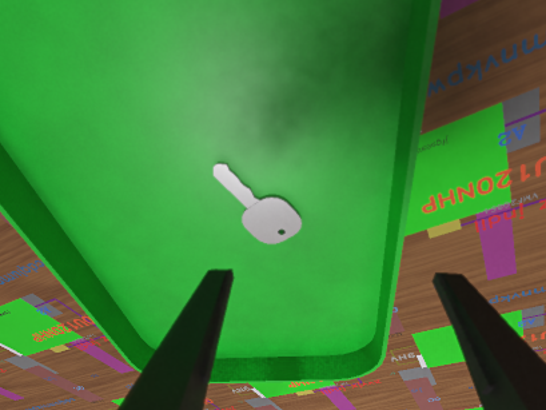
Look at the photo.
**Question:** How far back from the lens is the key near (x=260, y=210)? [cm]
**Answer:** 15

**Question:** How far does the tray near (x=183, y=87) lie from the point of view of this shot? [cm]
**Answer:** 12

**Question:** How far from the camera would you say the spot at (x=463, y=63) is? [cm]
**Answer:** 11

**Question:** The spot at (x=274, y=354) is it farther from camera than the spot at (x=510, y=47)?
**Answer:** yep

**Question:** Could you estimate how far the spot at (x=463, y=183) is from the camera? [cm]
**Answer:** 14

**Question:** In terms of depth, which comes first from the camera: the spot at (x=358, y=163) or the spot at (x=287, y=34)?
**Answer:** spot at (x=287, y=34)

**Question:** how far is the key near (x=260, y=210) from the spot at (x=287, y=34) in real life
[cm]
**Answer:** 8

